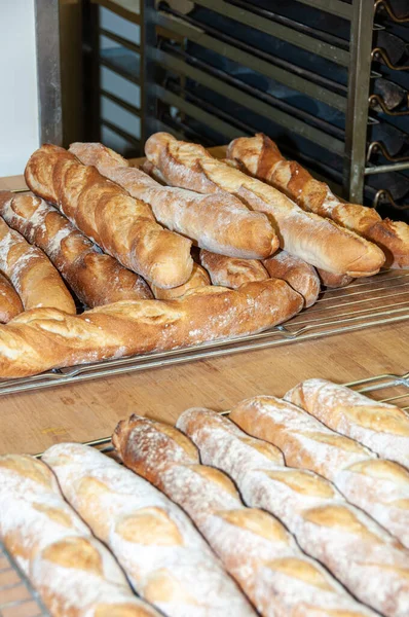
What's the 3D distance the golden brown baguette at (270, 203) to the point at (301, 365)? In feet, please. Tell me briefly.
The golden brown baguette at (270, 203) and the point at (301, 365) sit about 1.0ft from each other.

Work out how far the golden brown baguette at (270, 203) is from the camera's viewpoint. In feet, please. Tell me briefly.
Along the camera's viewing axis, the golden brown baguette at (270, 203) is 6.8ft out.

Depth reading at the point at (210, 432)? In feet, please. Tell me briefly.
The point at (210, 432) appears at a camera distance of 5.3ft.

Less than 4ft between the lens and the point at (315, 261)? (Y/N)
N

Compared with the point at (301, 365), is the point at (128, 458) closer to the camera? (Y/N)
Y

